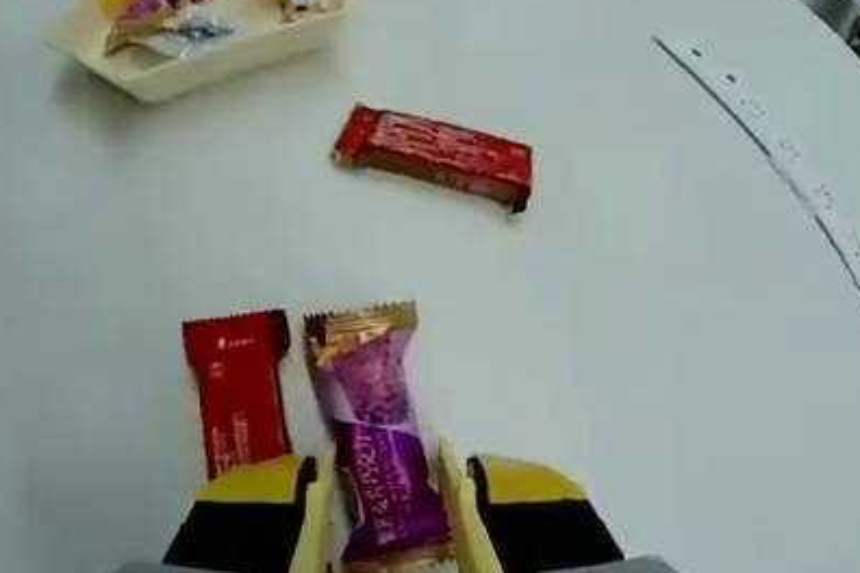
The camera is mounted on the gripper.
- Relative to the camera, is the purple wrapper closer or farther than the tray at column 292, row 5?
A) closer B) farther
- A) closer
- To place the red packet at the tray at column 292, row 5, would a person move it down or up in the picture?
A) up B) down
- A) up
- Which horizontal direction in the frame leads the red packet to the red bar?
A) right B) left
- A) right
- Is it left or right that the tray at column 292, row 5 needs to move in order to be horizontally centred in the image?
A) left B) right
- B) right
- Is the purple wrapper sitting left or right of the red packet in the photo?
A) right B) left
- A) right
